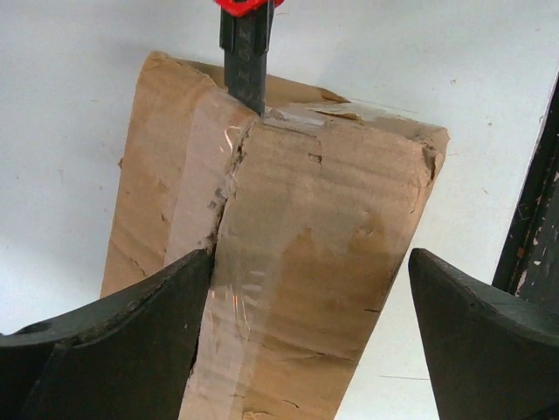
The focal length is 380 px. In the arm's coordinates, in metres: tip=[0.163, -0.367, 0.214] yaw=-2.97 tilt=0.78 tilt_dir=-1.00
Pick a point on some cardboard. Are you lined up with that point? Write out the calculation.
Cardboard: pixel (293, 190)
Where the gripper would land if lowered vertically: (309, 255)
Gap right in the image: about 0.000 m
Gap up in the image: about 0.028 m
Image right, in the arm's axes = (cos(yaw), sin(yaw)) = (cos(-2.97), sin(-2.97)) = (-0.985, -0.171)
Image up, in the arm's axes = (-sin(yaw), cos(yaw)) = (0.171, -0.985)
Move = gap right * image right + gap up * image up = 0.000 * (-0.985, -0.171) + 0.028 * (0.171, -0.985) = (0.005, -0.028) m
Target = tip + move = (0.163, -0.367) + (0.005, -0.028) = (0.168, -0.395) m
Distance to move = sqrt(0.005^2 + (-0.028)^2) = 0.028 m
Lined up (within 0.02 m)? 0.028 >= 0.02, so no
